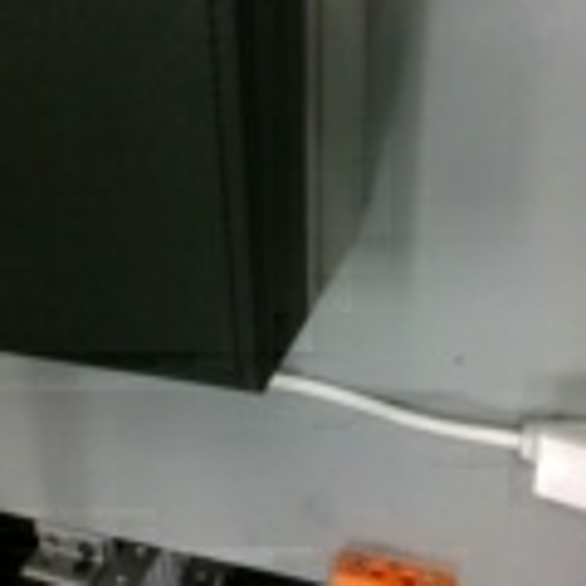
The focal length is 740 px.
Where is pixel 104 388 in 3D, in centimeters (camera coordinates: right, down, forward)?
(-10.8, 3.7, 38.0)

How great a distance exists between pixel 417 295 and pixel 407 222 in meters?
0.032

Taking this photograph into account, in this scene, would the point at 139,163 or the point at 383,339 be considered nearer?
the point at 139,163

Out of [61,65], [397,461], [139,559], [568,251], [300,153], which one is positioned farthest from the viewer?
[139,559]

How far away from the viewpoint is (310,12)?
0.194m

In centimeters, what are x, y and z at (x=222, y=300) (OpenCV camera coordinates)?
(-2.4, -0.4, 18.7)

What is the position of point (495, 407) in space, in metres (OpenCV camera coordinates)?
(0.075, 0.039, 0.313)

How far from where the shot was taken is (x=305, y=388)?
0.333 metres

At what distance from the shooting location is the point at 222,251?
180mm

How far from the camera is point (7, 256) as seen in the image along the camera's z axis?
0.198 m

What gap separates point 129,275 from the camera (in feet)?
0.624

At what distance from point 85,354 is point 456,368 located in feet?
0.527

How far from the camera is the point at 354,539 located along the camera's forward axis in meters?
0.373

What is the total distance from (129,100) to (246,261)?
0.045m

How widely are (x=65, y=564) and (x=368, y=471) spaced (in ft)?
0.753

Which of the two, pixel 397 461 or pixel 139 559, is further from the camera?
pixel 139 559

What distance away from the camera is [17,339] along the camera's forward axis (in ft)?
0.699

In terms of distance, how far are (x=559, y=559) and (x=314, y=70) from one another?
0.249 metres

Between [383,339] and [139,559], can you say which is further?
[139,559]

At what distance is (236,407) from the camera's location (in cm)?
35.9

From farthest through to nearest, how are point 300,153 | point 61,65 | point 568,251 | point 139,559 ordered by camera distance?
1. point 139,559
2. point 568,251
3. point 300,153
4. point 61,65

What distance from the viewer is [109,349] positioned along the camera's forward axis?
8.05 inches

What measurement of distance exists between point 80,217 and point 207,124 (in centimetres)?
4.4
